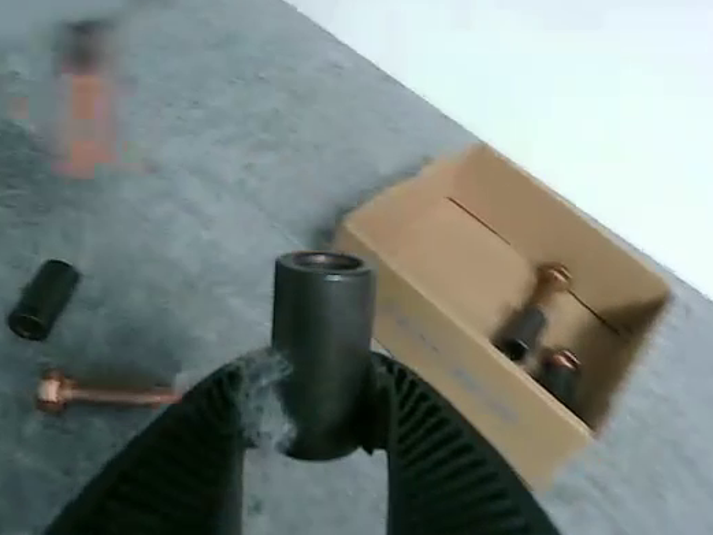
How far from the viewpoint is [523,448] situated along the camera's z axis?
303 mm

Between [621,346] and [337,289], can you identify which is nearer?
[337,289]

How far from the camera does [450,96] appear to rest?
53.8 cm

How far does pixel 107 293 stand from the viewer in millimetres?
292

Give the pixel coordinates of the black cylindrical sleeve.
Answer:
(325,348)

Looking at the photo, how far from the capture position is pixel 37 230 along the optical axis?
301 mm

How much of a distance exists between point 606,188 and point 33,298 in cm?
43.4

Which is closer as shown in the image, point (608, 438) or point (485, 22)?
point (608, 438)

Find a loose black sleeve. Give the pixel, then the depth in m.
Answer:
(43,298), 0.271 m

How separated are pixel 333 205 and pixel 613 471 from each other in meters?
0.222

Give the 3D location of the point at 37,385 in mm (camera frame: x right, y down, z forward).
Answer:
(-130, 48, 253)

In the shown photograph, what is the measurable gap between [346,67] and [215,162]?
19.6cm

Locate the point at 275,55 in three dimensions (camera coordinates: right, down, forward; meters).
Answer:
(-0.065, -0.170, 0.492)

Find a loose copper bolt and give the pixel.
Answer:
(104, 396)

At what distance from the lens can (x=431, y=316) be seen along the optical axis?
30.2cm

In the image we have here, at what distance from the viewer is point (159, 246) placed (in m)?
0.321

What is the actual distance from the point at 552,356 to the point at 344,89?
0.264 m

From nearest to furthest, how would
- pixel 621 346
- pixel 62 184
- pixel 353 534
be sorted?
pixel 353 534 → pixel 62 184 → pixel 621 346

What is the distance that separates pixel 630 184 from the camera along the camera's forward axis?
1.658 feet

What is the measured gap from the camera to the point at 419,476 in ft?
0.314
